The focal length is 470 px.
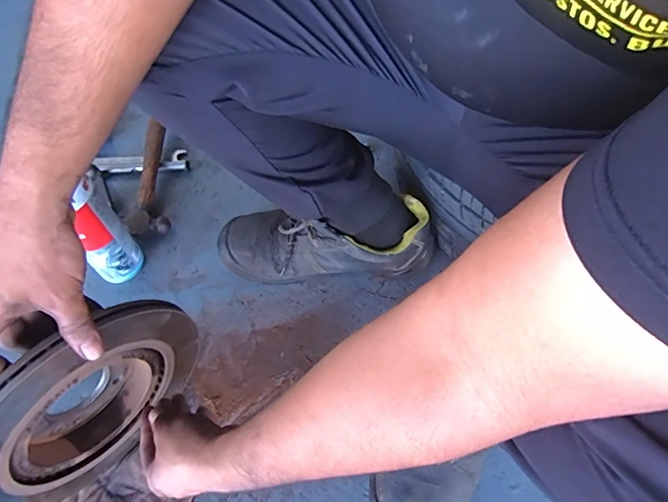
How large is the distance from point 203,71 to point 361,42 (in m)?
0.124

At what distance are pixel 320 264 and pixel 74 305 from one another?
322 mm

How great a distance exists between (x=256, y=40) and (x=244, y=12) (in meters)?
0.020

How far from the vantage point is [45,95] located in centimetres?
29.2

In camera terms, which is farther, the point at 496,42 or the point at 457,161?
the point at 457,161

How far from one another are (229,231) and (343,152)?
21.4 cm

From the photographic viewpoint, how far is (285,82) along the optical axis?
378 mm

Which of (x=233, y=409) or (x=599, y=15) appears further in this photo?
(x=233, y=409)

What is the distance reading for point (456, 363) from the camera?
0.222 m

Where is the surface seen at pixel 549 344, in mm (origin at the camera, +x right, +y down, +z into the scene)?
(79, 34, 173)

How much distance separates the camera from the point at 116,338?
0.389 meters

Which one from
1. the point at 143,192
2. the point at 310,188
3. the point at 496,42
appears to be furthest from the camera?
the point at 143,192

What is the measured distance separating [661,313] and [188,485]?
0.374 meters

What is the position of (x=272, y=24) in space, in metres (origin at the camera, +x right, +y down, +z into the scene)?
(-0.047, -0.171, 0.358)

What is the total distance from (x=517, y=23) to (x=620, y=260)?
15.2 cm

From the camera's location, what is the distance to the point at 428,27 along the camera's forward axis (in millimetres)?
282

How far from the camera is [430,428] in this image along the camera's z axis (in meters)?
0.231

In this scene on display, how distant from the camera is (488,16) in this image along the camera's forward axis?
9.98 inches

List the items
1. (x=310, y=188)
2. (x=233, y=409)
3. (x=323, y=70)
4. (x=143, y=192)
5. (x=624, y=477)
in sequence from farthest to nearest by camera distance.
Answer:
1. (x=143, y=192)
2. (x=233, y=409)
3. (x=310, y=188)
4. (x=323, y=70)
5. (x=624, y=477)

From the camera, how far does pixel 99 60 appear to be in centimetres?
29.6

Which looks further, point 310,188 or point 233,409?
point 233,409

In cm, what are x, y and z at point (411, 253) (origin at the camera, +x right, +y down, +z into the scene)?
(9.7, 0.4, 58.7)

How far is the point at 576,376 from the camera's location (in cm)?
17.3
